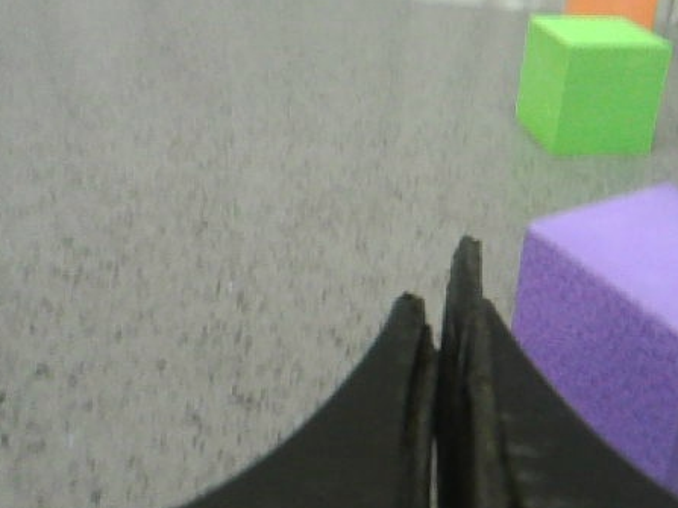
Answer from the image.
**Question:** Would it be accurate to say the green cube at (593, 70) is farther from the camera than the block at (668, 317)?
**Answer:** yes

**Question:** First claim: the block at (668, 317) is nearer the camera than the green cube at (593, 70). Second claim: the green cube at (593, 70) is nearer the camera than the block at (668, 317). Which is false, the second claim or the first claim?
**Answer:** the second claim

